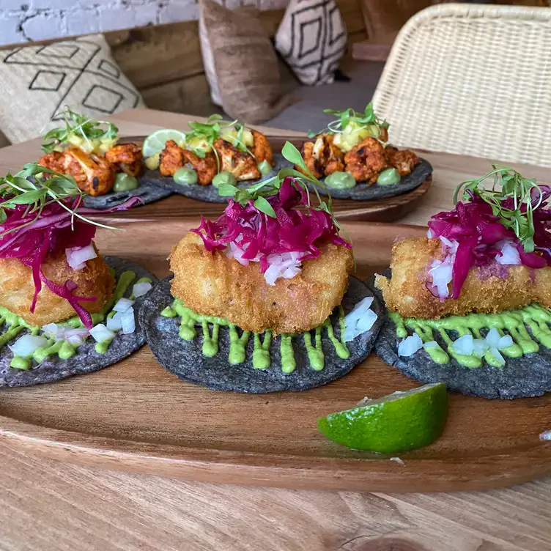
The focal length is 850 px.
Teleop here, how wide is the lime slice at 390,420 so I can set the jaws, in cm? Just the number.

2.5

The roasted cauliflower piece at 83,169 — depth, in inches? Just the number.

25.7

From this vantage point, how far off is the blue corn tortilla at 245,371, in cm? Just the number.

42.2

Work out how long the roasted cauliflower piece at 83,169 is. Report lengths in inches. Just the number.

2.3

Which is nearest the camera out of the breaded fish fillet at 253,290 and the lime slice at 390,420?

lime slice

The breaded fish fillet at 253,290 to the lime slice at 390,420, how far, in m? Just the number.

0.111

